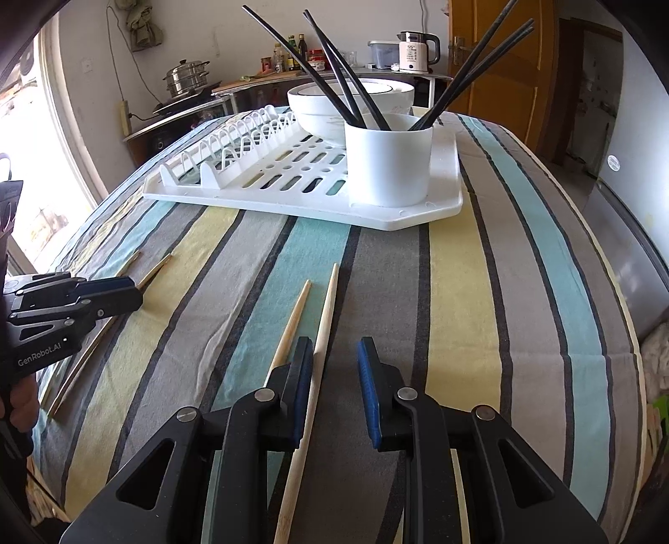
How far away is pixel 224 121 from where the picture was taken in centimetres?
45.6

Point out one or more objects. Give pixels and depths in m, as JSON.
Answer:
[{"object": "white drying rack", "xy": [292, 206], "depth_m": 0.177}, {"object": "white utensil cup", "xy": [388, 163], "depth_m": 0.149}]

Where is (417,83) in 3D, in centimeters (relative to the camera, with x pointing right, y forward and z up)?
(46.6, 103.5, 107.0)

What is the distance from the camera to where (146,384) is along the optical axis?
11.2 centimetres

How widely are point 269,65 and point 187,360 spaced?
1579mm

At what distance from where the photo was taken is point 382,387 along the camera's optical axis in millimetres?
80

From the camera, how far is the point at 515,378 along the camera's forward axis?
0.10 metres

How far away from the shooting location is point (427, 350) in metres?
0.12

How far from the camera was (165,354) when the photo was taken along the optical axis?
0.12 metres

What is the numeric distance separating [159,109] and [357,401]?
1.49m

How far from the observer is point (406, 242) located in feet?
0.55

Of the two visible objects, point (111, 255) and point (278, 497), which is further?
point (111, 255)

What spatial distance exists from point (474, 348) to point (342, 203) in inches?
5.13

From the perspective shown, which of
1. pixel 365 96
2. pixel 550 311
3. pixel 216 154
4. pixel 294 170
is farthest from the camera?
pixel 216 154

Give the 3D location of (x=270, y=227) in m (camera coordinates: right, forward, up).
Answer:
(-0.046, 0.186, 0.040)

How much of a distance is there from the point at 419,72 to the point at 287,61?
72.4 cm

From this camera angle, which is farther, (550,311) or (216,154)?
(216,154)

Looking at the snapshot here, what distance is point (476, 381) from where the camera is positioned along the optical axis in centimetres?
10.5
